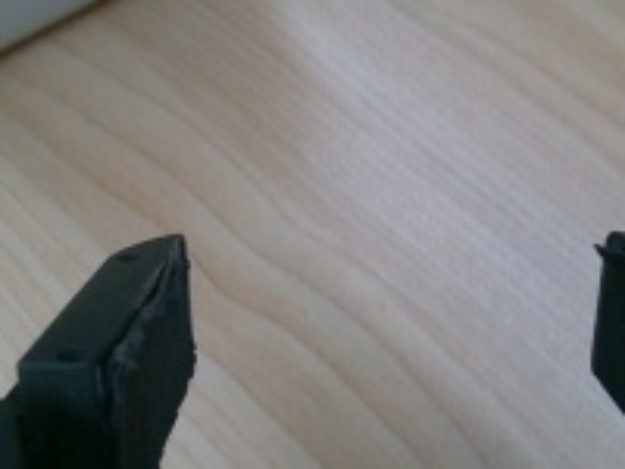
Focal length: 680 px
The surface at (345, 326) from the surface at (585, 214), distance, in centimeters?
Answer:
7.5 cm
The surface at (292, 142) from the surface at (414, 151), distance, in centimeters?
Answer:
3.6 cm
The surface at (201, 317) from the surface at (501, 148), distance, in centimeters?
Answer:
9.9 cm
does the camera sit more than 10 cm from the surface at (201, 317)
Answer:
yes
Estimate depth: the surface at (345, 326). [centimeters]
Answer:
18.1 cm
